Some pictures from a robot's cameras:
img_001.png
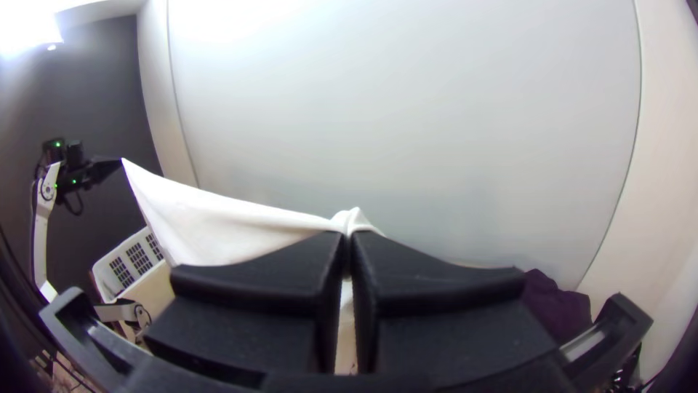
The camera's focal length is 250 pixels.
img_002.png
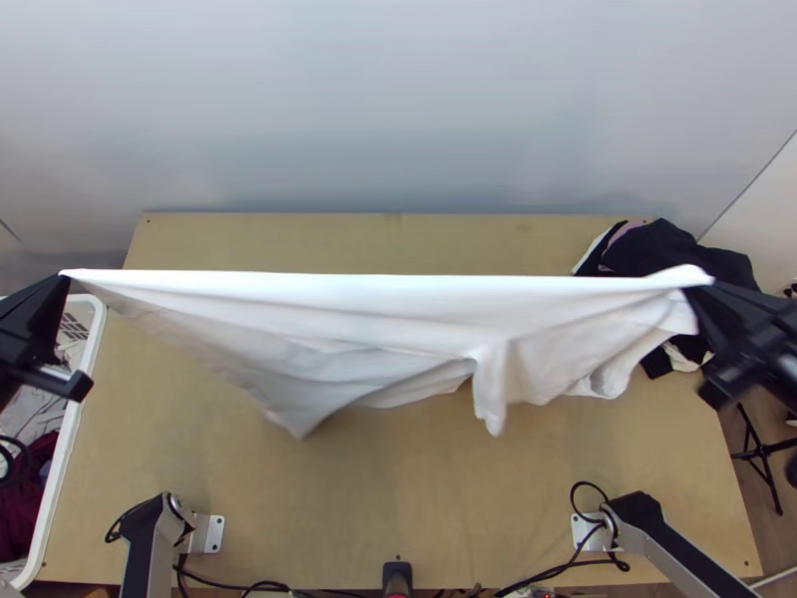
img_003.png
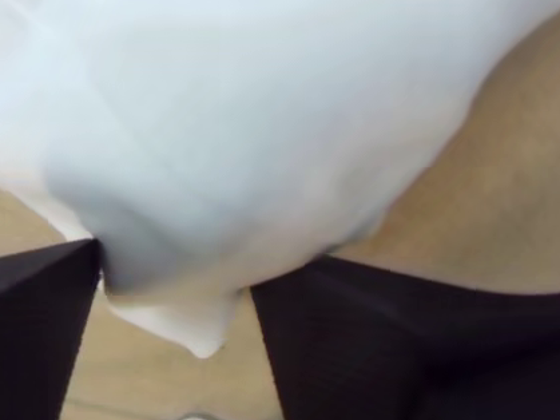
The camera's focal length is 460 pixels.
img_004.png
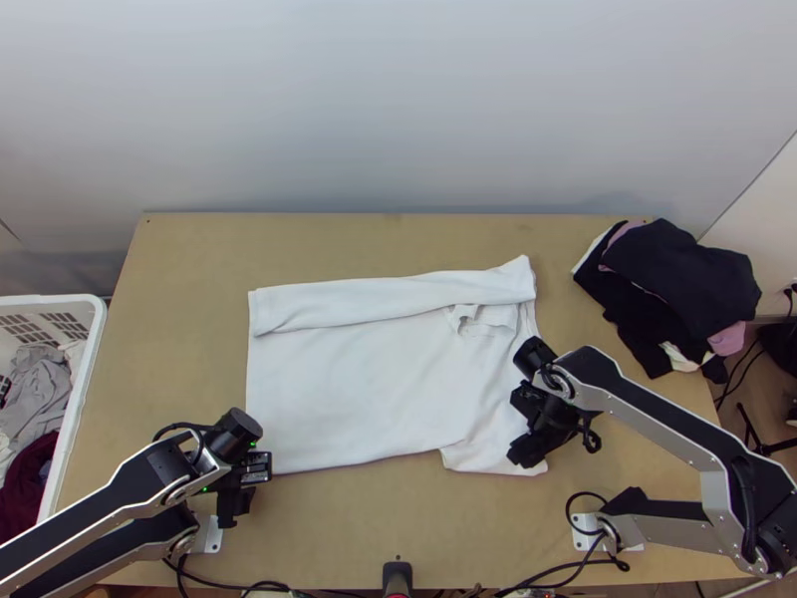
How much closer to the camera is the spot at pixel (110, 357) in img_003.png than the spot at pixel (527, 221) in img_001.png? 16.5 inches
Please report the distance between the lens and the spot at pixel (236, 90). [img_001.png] 34.0 inches
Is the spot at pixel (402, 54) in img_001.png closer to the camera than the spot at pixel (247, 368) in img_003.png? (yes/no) No
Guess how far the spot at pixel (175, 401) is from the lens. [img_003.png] 7.3 inches
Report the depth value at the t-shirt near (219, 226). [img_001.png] 5.1 inches
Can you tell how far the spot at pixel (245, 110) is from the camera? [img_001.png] 34.6 inches
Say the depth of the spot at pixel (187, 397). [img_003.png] 7.2 inches
